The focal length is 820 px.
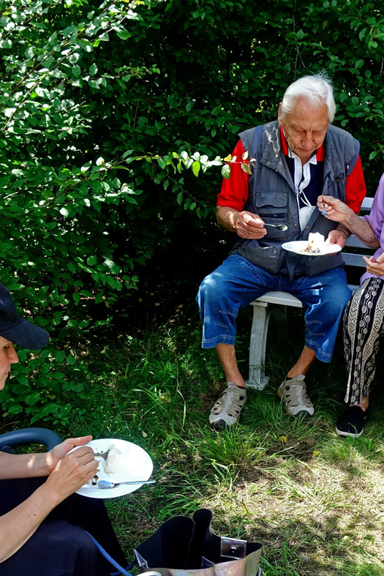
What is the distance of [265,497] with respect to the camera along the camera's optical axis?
3.73m

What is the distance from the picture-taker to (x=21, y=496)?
277 centimetres

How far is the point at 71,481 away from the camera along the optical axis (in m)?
2.43

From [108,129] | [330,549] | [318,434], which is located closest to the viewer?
[330,549]

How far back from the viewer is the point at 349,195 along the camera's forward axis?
187 inches

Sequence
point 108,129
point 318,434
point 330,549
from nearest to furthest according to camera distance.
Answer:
point 330,549 → point 318,434 → point 108,129

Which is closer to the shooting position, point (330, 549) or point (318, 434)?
point (330, 549)

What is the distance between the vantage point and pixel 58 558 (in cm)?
239

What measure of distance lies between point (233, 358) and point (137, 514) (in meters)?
1.16

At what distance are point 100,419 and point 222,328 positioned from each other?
84 centimetres

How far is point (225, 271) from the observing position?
4.56 metres

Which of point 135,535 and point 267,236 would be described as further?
point 267,236

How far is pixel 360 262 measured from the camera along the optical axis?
4959 millimetres

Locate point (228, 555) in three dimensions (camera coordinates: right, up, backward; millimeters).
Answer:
(125, -911, -2731)

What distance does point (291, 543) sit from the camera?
11.2ft

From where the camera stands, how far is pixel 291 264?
14.9 feet

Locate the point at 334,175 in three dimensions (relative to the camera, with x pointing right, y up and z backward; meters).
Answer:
(0.79, 0.62, -4.65)

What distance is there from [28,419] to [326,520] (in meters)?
1.53

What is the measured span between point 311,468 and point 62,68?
7.75 ft

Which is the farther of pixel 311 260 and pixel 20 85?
pixel 311 260

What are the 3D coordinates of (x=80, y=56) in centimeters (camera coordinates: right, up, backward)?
(-59, 122, -450)

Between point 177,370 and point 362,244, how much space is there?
1298mm

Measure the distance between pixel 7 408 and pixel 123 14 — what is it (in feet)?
6.13
